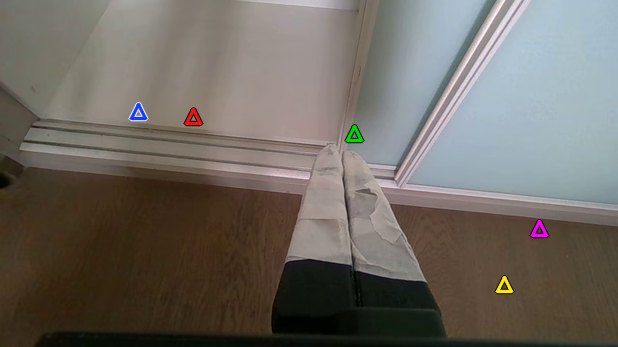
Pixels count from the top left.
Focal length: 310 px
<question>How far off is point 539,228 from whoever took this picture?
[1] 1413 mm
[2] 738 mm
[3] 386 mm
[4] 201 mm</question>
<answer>[2] 738 mm</answer>
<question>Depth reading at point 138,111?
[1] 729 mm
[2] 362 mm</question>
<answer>[1] 729 mm</answer>
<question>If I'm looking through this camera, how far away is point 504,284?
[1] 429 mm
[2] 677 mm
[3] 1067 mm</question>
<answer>[2] 677 mm</answer>
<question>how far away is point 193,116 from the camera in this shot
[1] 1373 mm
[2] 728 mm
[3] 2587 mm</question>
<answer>[2] 728 mm</answer>
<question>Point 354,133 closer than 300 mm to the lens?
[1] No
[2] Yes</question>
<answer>[1] No</answer>
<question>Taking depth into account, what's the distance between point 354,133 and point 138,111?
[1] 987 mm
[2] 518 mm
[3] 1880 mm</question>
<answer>[2] 518 mm</answer>
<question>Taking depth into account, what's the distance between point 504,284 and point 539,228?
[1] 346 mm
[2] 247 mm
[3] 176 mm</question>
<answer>[3] 176 mm</answer>
